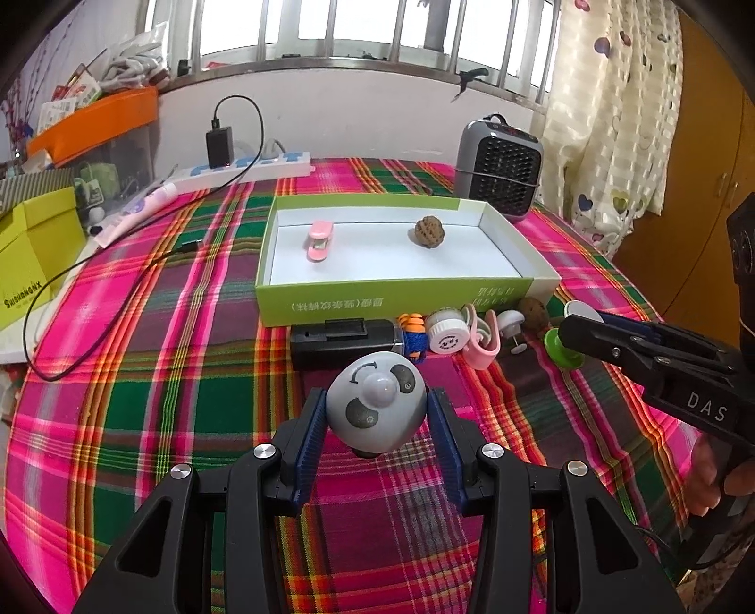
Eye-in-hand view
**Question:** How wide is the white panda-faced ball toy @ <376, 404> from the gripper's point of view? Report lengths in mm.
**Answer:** 43 millimeters

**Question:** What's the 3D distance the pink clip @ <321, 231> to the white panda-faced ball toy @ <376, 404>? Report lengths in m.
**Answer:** 0.171 meters

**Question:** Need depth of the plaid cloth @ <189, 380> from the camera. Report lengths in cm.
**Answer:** 15.1 centimeters

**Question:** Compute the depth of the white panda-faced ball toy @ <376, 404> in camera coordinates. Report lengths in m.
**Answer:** 0.108 meters

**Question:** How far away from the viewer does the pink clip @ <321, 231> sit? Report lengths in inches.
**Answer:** 9.1 inches

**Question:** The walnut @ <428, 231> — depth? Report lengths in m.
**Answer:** 0.259 meters

